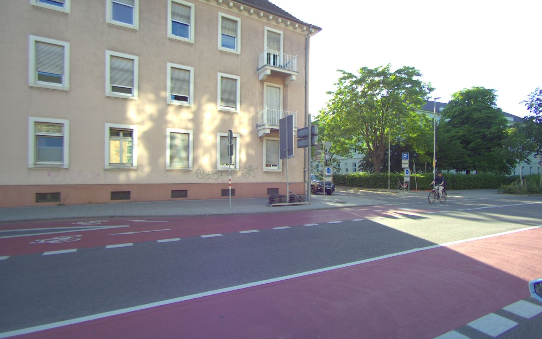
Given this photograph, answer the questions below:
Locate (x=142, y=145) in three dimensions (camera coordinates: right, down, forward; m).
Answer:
(-6.68, -1.28, 14.25)

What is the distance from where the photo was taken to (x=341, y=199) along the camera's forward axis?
51.1 ft

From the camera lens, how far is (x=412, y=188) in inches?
1043

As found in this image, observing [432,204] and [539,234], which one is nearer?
[539,234]

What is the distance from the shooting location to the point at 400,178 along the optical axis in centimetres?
2860

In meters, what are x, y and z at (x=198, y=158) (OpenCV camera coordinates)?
(-4.21, -0.73, 15.71)

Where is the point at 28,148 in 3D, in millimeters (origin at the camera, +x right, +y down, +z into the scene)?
(-10575, -957, 12010)

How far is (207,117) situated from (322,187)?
33.2ft

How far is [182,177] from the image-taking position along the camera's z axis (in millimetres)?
15282

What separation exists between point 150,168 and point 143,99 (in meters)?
3.44

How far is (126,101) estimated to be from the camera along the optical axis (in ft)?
45.5

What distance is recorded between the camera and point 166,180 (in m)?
14.8

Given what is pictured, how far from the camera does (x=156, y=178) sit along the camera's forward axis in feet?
48.0

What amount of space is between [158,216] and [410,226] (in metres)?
7.77

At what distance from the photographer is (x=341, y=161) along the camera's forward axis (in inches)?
2390

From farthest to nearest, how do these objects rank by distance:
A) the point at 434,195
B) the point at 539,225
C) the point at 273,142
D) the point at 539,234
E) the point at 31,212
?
the point at 273,142 → the point at 434,195 → the point at 31,212 → the point at 539,225 → the point at 539,234

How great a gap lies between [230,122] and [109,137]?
6.41 metres

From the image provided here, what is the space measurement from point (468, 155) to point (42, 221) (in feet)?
143

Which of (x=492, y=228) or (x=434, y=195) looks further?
(x=434, y=195)

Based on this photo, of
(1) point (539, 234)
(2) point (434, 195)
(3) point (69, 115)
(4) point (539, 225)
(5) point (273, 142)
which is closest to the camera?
(1) point (539, 234)

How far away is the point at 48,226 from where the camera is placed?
760cm

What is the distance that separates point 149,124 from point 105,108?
2044 millimetres

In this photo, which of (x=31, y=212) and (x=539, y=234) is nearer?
(x=539, y=234)
